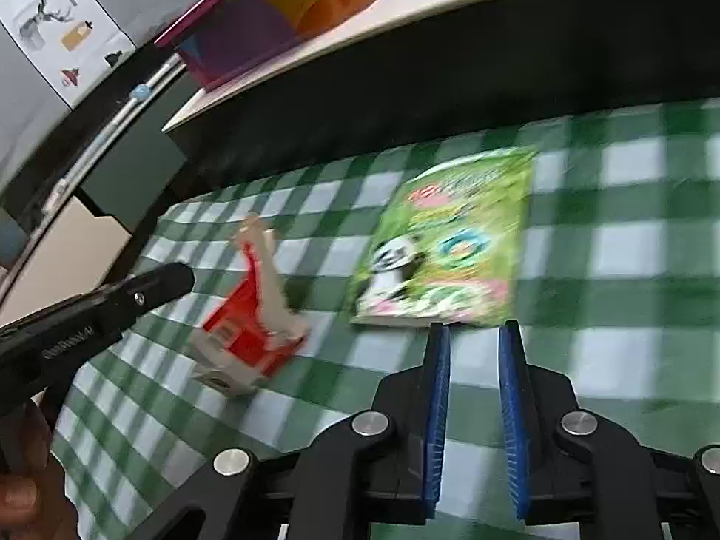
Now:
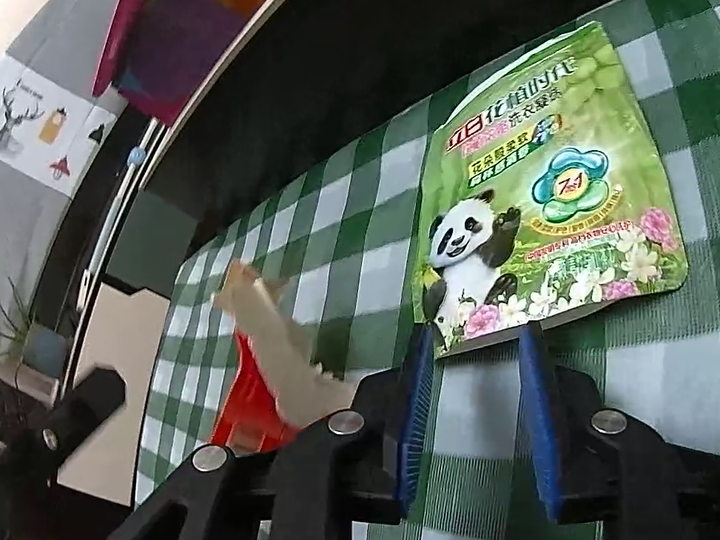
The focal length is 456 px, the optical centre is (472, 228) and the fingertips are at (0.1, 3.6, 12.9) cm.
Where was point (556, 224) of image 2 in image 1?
[443, 269]
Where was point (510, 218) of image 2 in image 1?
[421, 257]
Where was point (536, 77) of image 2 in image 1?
[477, 174]
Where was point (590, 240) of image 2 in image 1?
[458, 283]
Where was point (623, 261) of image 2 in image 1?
[471, 300]
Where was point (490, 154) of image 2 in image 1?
[428, 213]
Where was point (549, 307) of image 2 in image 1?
[419, 311]
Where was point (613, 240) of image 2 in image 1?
[471, 287]
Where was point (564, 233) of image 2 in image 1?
[445, 275]
